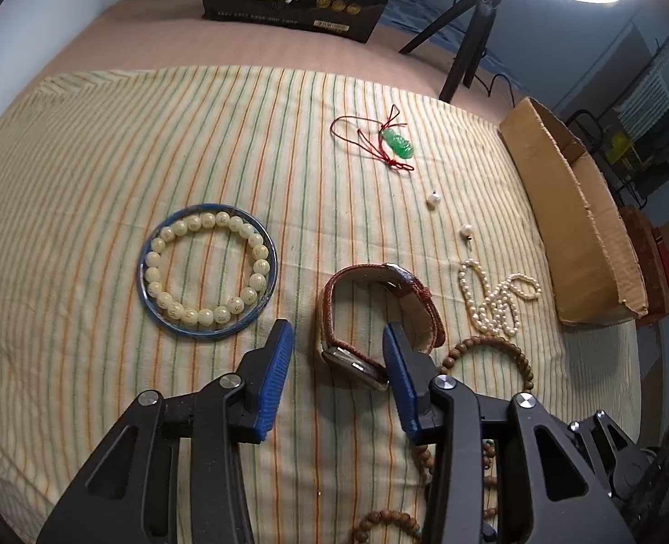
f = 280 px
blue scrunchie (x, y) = not found
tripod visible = yes
